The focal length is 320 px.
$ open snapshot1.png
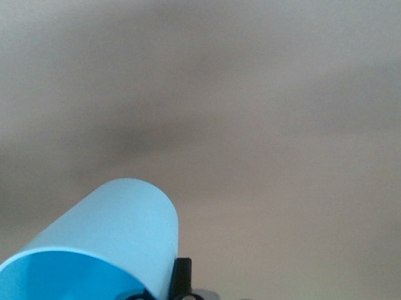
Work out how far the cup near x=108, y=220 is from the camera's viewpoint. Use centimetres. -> Approx. 13.5 centimetres
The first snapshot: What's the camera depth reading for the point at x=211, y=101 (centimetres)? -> Approx. 34.4 centimetres
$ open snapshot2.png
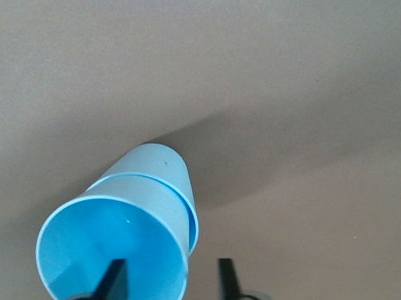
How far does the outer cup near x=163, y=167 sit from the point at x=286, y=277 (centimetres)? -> Approx. 17.2 centimetres
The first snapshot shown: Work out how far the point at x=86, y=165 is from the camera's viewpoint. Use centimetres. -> Approx. 39.5 centimetres
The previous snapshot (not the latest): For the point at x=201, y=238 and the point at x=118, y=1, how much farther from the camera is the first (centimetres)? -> Approx. 13.9 centimetres
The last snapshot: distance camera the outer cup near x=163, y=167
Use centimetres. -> Approx. 19.8 centimetres
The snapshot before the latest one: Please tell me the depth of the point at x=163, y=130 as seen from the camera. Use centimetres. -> Approx. 36.6 centimetres
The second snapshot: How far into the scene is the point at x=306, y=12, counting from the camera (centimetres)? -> Approx. 21.6 centimetres
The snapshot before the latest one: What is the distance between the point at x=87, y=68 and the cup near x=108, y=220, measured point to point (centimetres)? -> Approx. 24.5 centimetres
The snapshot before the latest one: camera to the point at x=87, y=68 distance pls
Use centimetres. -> Approx. 33.5 centimetres
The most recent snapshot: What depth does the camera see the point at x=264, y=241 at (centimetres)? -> Approx. 27.7 centimetres
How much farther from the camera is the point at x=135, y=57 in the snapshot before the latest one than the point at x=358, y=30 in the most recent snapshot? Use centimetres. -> 10.8 centimetres
